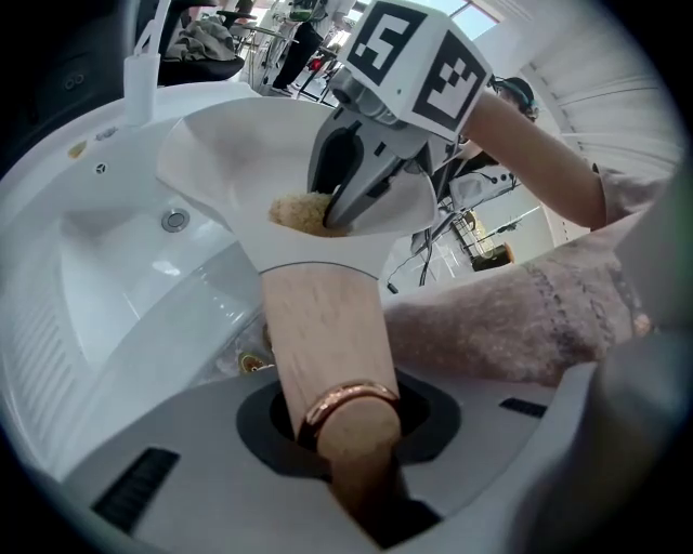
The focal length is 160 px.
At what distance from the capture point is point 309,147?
25.1 centimetres

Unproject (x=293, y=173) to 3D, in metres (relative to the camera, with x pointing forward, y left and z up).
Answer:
(0.218, 0.079, 0.155)

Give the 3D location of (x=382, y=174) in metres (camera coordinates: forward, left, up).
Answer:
(0.113, -0.028, 0.078)

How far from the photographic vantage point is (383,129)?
0.097 meters

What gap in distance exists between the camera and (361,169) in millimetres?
119

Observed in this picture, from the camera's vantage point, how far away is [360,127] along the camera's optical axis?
0.109 m

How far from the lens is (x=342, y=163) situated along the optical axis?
0.156 meters

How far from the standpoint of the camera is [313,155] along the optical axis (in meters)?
0.156

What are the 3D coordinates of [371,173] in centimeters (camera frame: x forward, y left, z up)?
(11.5, -2.0, 8.0)

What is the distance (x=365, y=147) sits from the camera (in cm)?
11.0

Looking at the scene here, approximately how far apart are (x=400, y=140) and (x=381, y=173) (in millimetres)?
28

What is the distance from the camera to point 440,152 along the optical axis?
98mm

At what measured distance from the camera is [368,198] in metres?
0.136
